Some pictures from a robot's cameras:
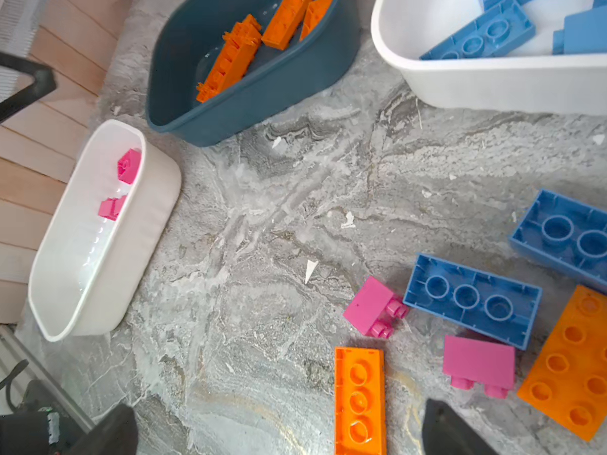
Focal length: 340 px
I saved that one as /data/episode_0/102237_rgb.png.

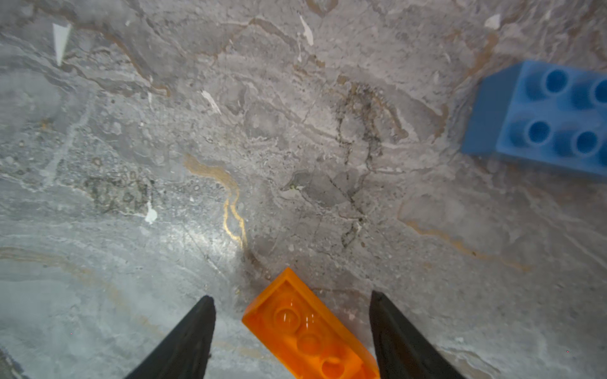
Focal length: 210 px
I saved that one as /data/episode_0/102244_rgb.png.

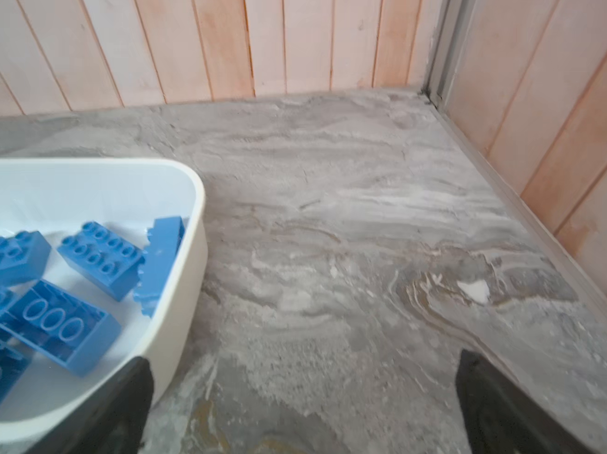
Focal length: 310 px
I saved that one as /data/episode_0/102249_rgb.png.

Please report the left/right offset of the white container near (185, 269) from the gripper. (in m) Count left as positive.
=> 0.061
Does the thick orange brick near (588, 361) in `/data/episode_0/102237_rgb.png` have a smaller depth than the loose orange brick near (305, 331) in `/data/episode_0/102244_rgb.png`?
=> No.
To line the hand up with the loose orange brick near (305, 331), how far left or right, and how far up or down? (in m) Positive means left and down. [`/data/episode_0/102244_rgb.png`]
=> [-0.009, 0.018]
